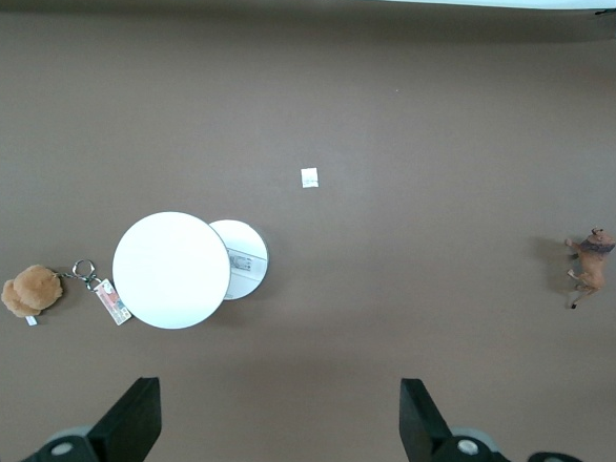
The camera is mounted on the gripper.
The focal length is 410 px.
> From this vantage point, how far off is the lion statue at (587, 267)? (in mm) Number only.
611
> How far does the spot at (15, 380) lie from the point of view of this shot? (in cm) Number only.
61.2
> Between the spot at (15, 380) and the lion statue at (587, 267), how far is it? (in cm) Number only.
88.5
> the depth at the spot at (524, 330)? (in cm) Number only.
64.7
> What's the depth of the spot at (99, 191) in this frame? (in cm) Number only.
61.7
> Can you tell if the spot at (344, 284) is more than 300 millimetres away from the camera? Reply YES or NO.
YES
